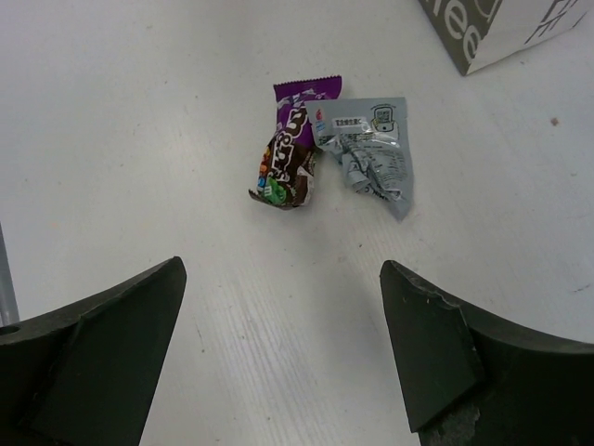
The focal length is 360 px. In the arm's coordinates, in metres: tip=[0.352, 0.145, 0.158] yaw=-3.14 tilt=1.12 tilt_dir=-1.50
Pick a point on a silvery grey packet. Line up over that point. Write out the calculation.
Silvery grey packet: at (364, 132)
Going straight down, the gripper lands at: (313, 289)
Gap right in the image ≈ 0.042 m
Gap up in the image ≈ 0.126 m
Image right, in the arm's axes = (cos(yaw), sin(yaw)) = (cos(-3.14), sin(-3.14)) = (-1.000, -0.002)
Image up, in the arm's axes = (-sin(yaw), cos(yaw)) = (0.002, -1.000)
Move = gap right × image right + gap up × image up = 0.042 × (-1.000, -0.002) + 0.126 × (0.002, -1.000) = (-0.042, -0.126) m
Goal = tip + move = (0.352, 0.145) + (-0.042, -0.126) = (0.310, 0.019) m
Distance to move = √((-0.042)² + (-0.126)²) = 0.133 m
Lined up before the move (within 0.02 m)? 0.133 ≥ 0.02, so no
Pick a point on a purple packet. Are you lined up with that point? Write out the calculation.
Purple packet: at (285, 178)
Going straight down, the gripper lands at: (313, 289)
Gap right in the image ≈ -0.018 m
Gap up in the image ≈ 0.079 m
Image right, in the arm's axes = (cos(yaw), sin(yaw)) = (cos(-3.14), sin(-3.14)) = (-1.000, -0.002)
Image up, in the arm's axes = (-sin(yaw), cos(yaw)) = (0.002, -1.000)
Move = gap right × image right + gap up × image up = -0.018 × (-1.000, -0.002) + 0.079 × (0.002, -1.000) = (0.018, -0.079) m
Goal = tip + move = (0.352, 0.145) + (0.018, -0.079) = (0.370, 0.066) m
Distance to move = √(0.018² + (-0.079)²) = 0.081 m
Lined up (within 0.02 m)? 0.081 ≥ 0.02, so no
